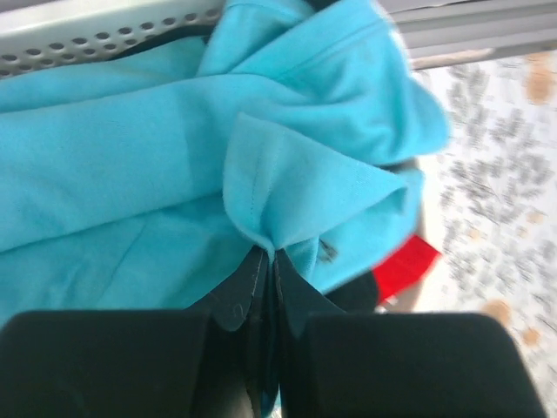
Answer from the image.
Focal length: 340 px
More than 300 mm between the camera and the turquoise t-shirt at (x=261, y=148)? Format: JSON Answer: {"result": false}
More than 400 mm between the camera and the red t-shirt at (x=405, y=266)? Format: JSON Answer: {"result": false}
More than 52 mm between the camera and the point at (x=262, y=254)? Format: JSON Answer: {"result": true}
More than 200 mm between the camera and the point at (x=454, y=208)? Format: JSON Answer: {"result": true}
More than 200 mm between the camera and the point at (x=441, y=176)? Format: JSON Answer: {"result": true}
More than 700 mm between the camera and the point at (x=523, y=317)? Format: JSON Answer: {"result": false}
